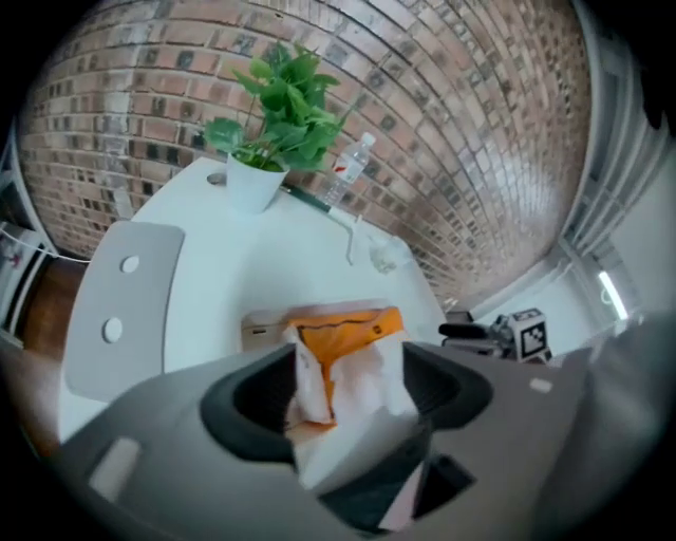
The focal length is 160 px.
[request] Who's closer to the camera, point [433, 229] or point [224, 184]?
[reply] point [224, 184]
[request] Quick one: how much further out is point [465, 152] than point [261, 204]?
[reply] about 12.0 centimeters
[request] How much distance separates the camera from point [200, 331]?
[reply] about 13.5 centimeters
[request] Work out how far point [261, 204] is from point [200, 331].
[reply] about 22.9 centimeters
